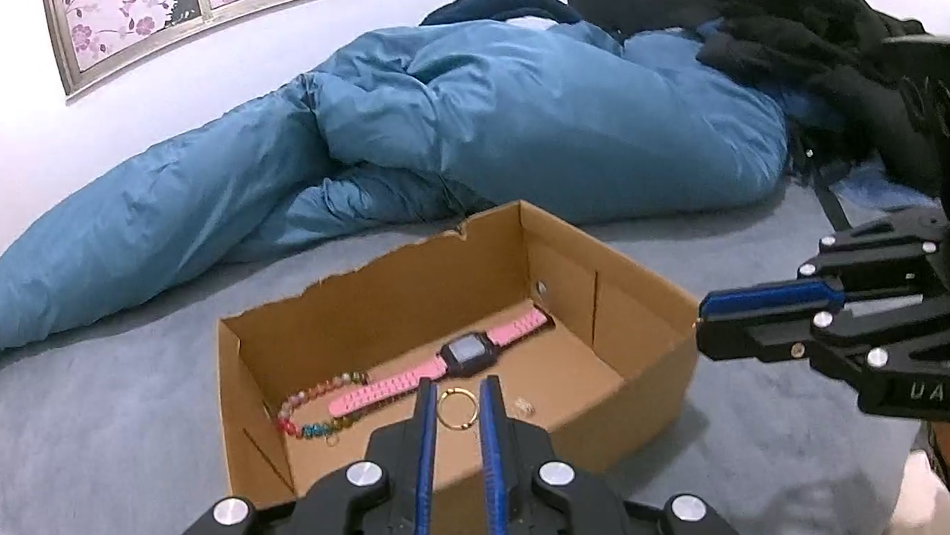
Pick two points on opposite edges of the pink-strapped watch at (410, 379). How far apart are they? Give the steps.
True size ≈ 21.7 cm
Opposite edges: (331, 415), (550, 318)
Apparent size = √((550 − 331)² + (415 − 318)²) = 240 px
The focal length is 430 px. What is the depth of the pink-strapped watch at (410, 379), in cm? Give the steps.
Depth = focal length × true size / apparent size = 430 × 21.7 / 240 = 38.9 cm
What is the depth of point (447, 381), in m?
0.367
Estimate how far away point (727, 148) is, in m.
0.436
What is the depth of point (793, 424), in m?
0.256
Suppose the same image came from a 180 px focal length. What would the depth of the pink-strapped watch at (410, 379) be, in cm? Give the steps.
Depth = focal length × true size / apparent size = 180 × 21.7 / 240 = 16.3 cm
